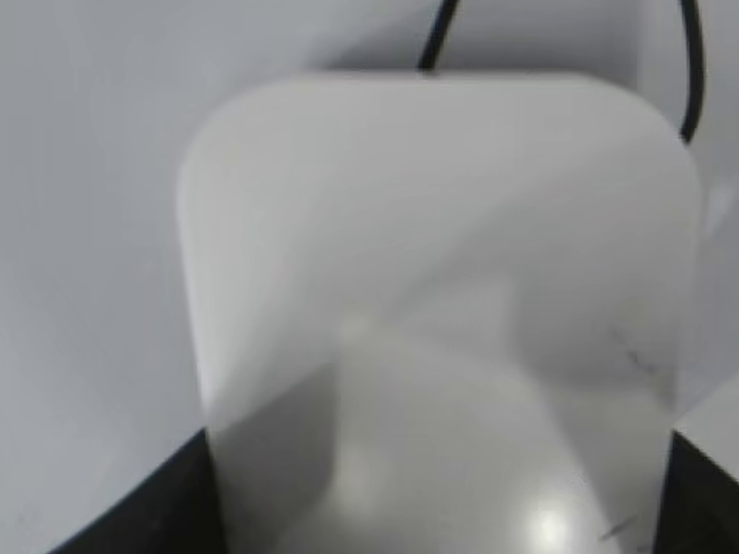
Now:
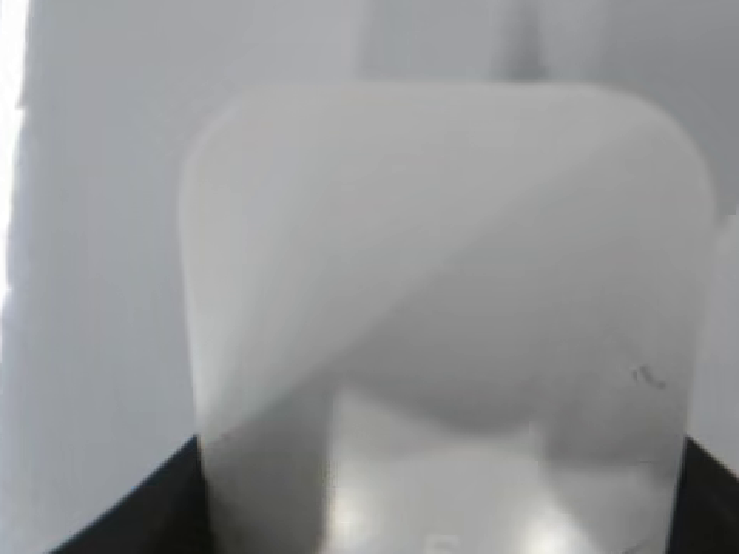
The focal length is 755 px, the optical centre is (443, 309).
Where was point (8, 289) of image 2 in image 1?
out of view
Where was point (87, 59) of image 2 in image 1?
out of view
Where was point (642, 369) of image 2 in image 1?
moved
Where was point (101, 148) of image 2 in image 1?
out of view
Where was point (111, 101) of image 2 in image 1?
out of view
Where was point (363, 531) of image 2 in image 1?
moved
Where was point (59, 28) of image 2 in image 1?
out of view
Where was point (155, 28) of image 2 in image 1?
out of view
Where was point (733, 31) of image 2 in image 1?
out of view
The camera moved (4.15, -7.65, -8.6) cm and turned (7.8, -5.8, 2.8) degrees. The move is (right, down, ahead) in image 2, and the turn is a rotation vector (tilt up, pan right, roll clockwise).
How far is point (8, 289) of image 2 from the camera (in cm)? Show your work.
Same point in image 1: out of view, so can't triangulate
Estimated depth ≈ 17.0 cm
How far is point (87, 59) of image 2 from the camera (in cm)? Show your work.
Same point in image 1: out of view, so can't triangulate
Estimated depth ≈ 15.0 cm
